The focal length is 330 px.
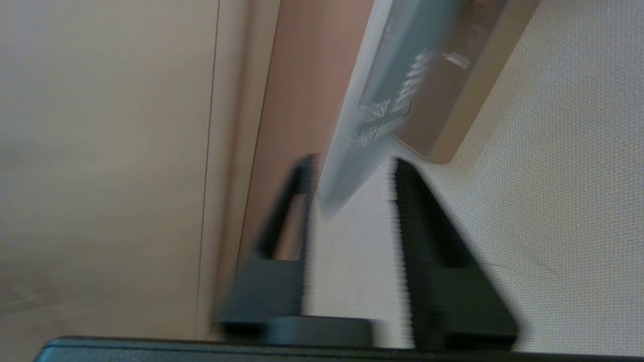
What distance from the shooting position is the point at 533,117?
0.169 meters

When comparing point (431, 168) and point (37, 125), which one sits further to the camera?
point (37, 125)

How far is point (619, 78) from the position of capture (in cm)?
14.0

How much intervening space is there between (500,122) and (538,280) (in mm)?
92

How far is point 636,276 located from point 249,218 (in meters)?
0.679

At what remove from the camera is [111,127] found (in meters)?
0.462

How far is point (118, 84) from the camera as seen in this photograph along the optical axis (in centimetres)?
43.5

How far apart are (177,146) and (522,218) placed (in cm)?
50.1

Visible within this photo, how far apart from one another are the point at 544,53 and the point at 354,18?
26.5 cm

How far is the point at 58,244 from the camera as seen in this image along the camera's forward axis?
523 millimetres

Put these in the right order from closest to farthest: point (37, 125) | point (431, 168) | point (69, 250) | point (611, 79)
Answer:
point (611, 79) < point (431, 168) < point (37, 125) < point (69, 250)

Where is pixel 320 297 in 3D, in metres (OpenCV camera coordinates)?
(-0.002, 0.135, 0.381)

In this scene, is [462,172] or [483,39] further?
[462,172]

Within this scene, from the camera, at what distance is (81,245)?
545mm

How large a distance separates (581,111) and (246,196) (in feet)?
2.206

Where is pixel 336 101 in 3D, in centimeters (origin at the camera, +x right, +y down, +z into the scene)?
(1.9, -10.8, 42.8)

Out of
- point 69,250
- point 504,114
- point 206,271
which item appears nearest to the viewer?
point 504,114

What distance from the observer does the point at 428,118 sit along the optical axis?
19.7 cm

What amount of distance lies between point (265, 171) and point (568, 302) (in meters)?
0.543

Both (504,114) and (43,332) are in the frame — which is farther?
(43,332)

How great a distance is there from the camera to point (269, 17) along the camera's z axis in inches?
21.08

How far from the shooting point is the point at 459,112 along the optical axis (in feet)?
0.605

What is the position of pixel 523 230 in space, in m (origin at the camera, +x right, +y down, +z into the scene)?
(0.115, 0.027, 0.183)
